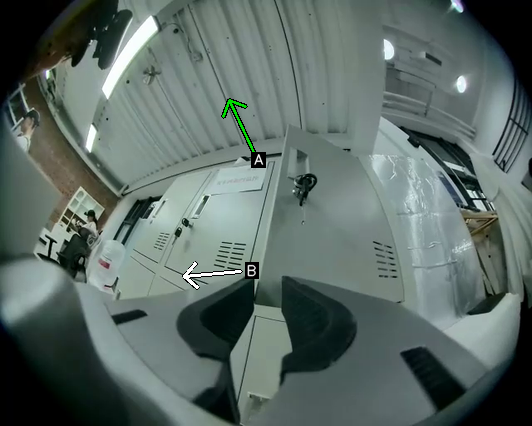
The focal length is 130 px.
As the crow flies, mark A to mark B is 62.8 inches.
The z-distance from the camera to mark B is 10.1 inches.
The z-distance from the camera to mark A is 41.0 inches.
